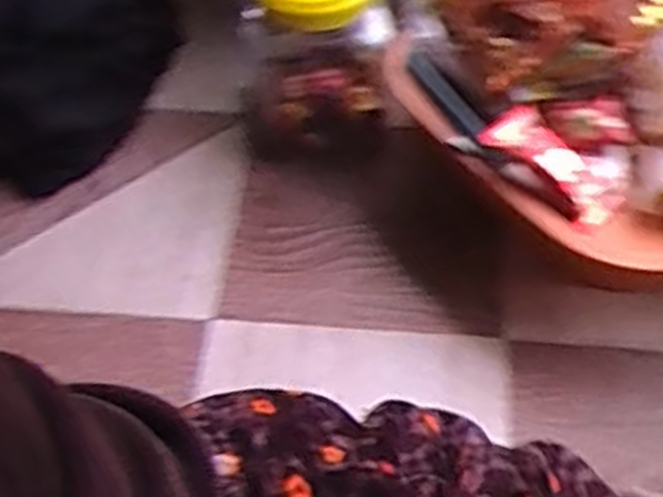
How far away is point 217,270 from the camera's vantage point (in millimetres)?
748

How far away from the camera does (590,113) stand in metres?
0.695

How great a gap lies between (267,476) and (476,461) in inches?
3.11

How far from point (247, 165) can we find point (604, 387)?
335 mm

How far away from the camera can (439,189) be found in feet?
2.492

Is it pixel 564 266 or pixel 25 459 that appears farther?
pixel 564 266

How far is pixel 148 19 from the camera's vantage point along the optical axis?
0.830m

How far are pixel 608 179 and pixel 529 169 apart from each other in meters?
0.055

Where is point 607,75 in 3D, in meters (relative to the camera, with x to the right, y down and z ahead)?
(0.197, -0.123, 0.702)

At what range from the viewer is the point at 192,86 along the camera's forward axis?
2.814 ft

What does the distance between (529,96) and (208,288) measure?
277 millimetres

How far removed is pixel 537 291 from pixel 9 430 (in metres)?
0.528

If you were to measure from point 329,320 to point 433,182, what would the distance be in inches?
5.56

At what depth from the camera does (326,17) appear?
730mm

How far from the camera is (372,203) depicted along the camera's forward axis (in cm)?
77.3

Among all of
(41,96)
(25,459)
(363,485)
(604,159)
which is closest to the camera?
(25,459)

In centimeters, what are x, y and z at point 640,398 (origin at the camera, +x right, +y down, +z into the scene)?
(20.9, 10.2, 66.9)

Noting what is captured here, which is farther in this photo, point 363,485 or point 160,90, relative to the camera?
point 160,90

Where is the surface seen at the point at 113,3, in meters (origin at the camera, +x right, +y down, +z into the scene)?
(-0.184, -0.207, 0.830)

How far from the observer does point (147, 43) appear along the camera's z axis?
82.5cm

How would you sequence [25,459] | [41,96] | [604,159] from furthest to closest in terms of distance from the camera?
[41,96]
[604,159]
[25,459]

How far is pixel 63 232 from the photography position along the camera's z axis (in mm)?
756

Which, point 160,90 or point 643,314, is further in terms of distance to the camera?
point 160,90
